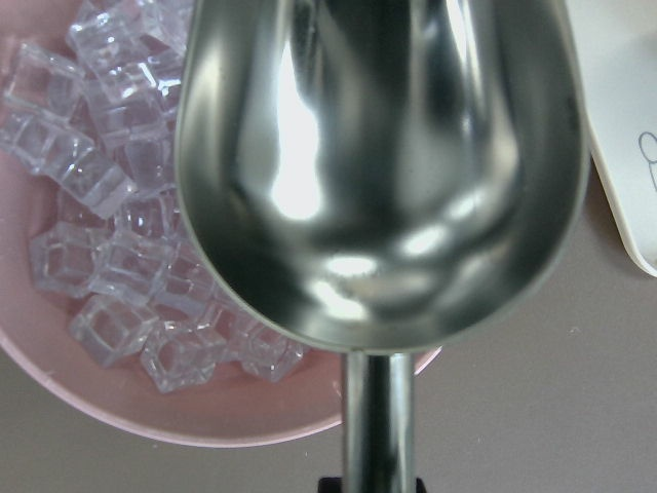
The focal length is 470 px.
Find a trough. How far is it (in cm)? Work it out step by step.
Pixel: (381, 155)
Edges: (199, 246), (561, 246)
Size in the image = 561 − 199 = 362 px
Actual size ≈ 10.2 cm
Depth = focal length × actual size / size in the image = 470 × 10.2 / 362 = 13.2 cm
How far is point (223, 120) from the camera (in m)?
0.12
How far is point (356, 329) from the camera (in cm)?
11.7
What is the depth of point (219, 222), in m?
0.12
